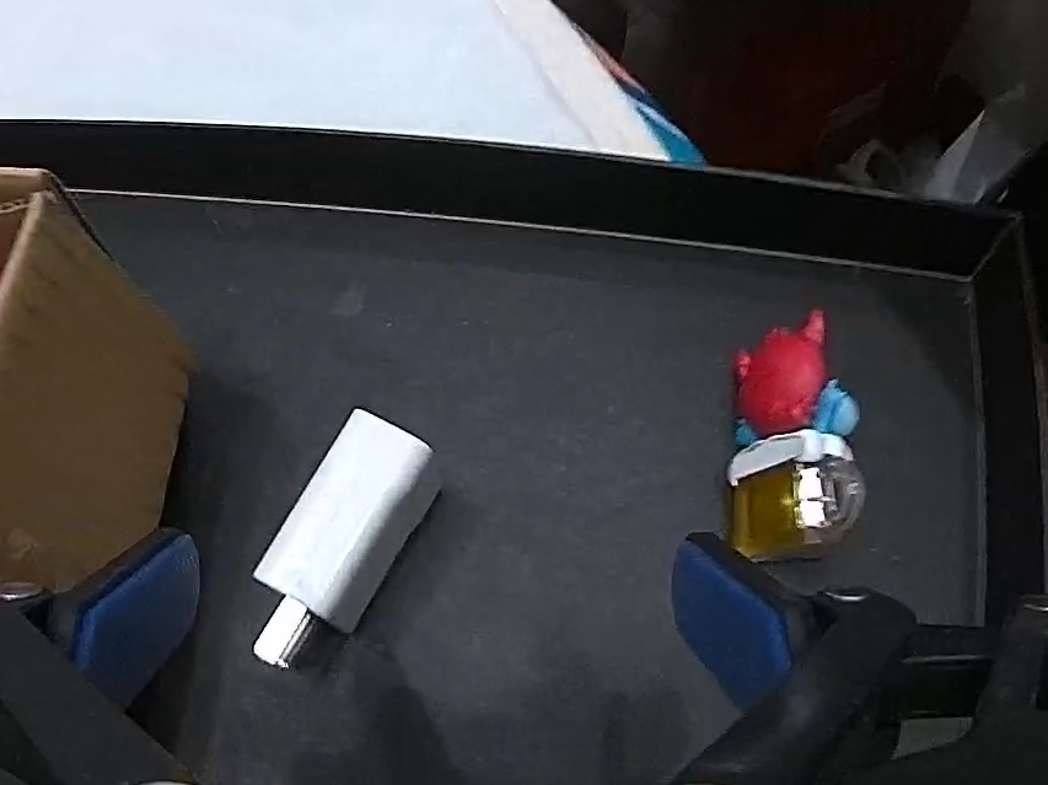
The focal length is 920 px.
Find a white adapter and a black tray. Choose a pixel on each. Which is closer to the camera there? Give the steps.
White adapter: pixel (351, 530), depth ≈ 19.1 cm
Black tray: pixel (533, 300), depth ≈ 24.9 cm
Depths: 19.1 < 24.9
Closer: white adapter
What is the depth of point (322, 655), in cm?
21.0
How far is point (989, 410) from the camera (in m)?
0.215
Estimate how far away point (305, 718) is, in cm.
20.3
